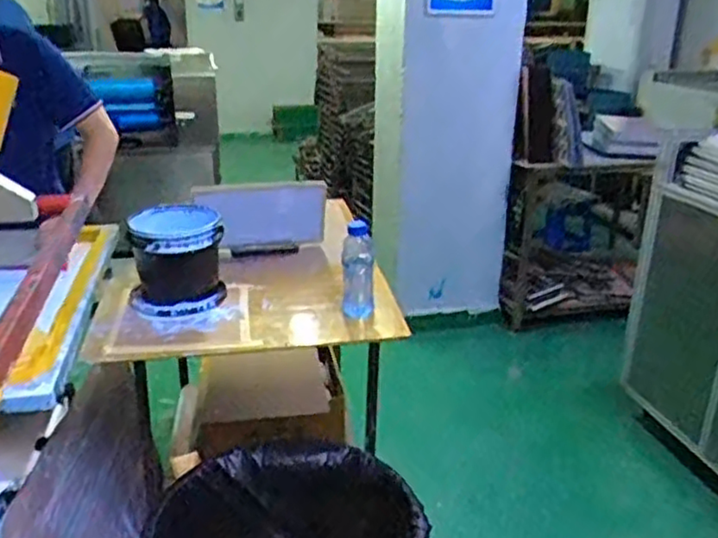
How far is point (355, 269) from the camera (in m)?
1.452
